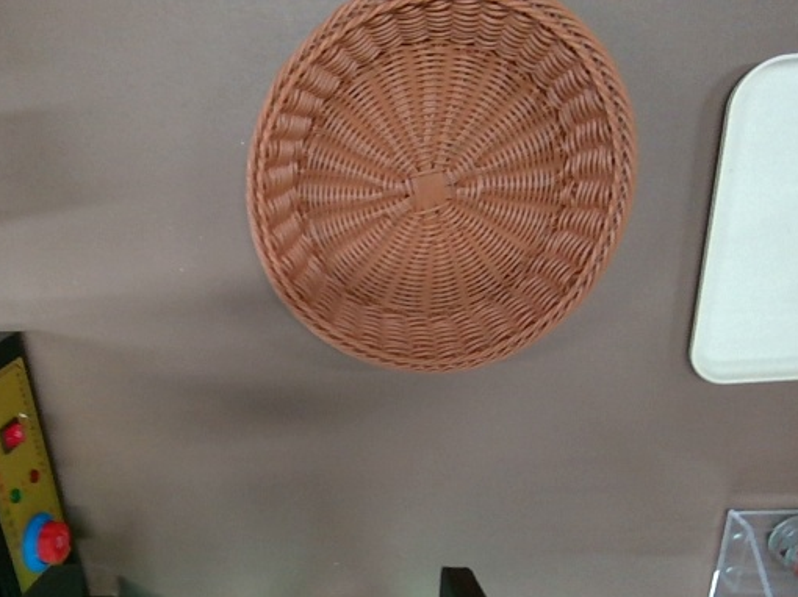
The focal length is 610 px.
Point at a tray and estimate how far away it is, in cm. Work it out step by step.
Position in the image: (761, 233)
Edge pixels: (747, 74), (747, 382)
Apparent span = 382 - 74 = 308 px
Real span: about 26.0 cm
Distance = focal length * real span / apparent span = 610 * 26.0 / 308 = 51.5 cm
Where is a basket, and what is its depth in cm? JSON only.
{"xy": [442, 180], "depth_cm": 50.2}
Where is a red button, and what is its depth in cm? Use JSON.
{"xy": [14, 435], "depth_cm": 57.1}
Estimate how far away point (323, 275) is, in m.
0.533
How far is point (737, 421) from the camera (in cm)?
57.2
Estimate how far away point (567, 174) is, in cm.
48.6
